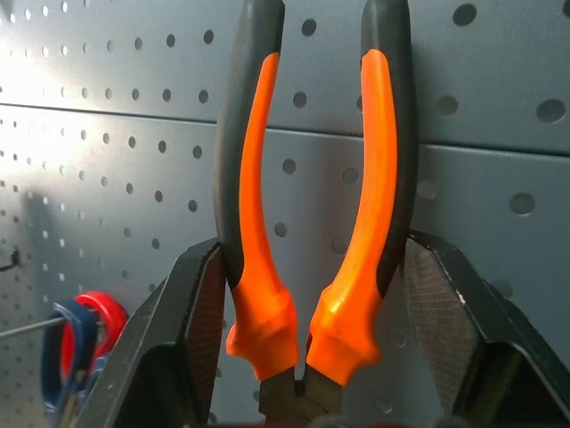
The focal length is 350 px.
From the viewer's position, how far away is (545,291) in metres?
0.099

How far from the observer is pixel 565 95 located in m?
0.094

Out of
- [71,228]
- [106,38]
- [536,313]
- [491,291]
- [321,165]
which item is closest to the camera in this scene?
[491,291]

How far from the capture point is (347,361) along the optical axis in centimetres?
8.6

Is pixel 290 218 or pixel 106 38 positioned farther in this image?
pixel 106 38

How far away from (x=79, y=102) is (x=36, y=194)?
0.294 ft

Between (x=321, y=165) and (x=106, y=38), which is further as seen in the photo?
(x=106, y=38)

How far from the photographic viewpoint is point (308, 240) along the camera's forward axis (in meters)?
0.136

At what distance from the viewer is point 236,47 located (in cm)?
8.6

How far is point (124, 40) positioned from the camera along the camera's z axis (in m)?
0.190

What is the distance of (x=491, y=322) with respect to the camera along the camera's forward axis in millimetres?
62

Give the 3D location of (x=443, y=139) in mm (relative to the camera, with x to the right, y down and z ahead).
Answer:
(52, -23, 109)

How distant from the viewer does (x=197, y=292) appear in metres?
0.072

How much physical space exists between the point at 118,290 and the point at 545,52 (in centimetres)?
22.1

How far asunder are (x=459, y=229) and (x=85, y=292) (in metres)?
0.225

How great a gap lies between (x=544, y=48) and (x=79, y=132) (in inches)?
9.20

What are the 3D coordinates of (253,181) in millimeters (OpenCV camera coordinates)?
(-6, -8, 85)

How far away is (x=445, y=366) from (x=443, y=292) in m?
0.015

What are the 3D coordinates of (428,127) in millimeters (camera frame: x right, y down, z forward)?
(48, -27, 111)

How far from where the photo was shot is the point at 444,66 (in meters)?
0.108

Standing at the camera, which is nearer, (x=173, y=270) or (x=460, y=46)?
(x=173, y=270)

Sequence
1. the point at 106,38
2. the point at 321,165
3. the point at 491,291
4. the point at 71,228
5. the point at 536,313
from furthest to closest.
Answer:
1. the point at 71,228
2. the point at 106,38
3. the point at 321,165
4. the point at 536,313
5. the point at 491,291

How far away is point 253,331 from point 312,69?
9.6cm
